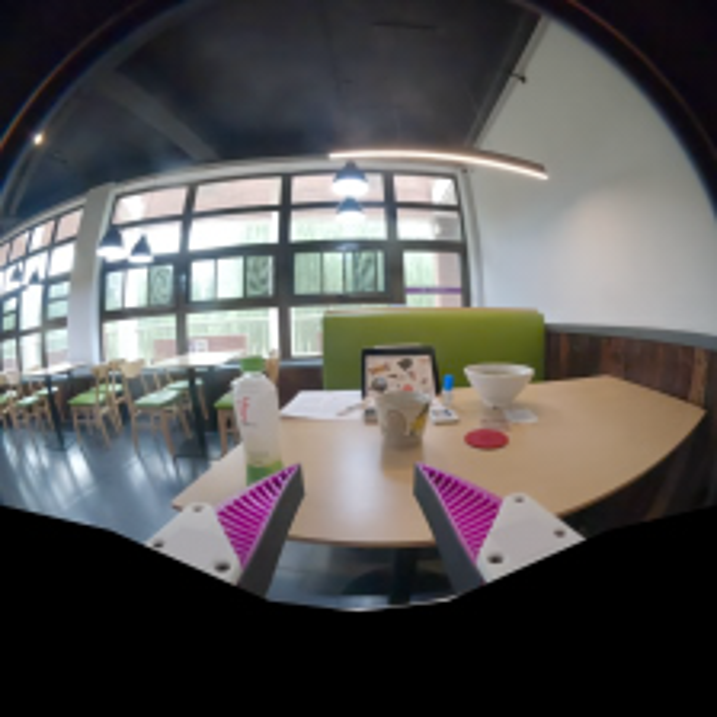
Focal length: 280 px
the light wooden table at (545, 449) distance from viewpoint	40.2cm
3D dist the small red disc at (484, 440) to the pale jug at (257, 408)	40.9cm
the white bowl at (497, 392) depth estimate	64.8cm
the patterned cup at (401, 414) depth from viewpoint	48.1cm
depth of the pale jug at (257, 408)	32.8cm
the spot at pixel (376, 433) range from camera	57.4cm
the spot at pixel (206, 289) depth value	305.2cm
